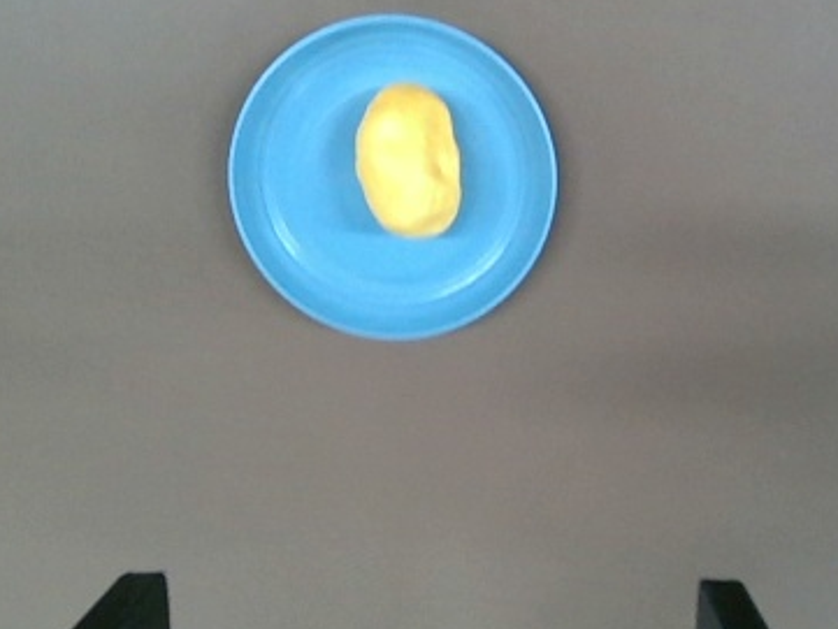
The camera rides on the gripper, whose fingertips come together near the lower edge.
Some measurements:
<question>Compute the lateral displacement of the plate at (286,235) from the center of the fingertips.
(A) right by 12 cm (B) left by 12 cm</question>
<answer>(B) left by 12 cm</answer>
<question>Compute the lateral displacement of the potato at (407,158) from the center of the fingertips.
(A) right by 4 cm (B) left by 4 cm</question>
<answer>(B) left by 4 cm</answer>
<question>Would the hand remain short of the plate at (286,235) following a 80 cm forward move along its axis?
(A) No (B) Yes</question>
<answer>(A) No</answer>
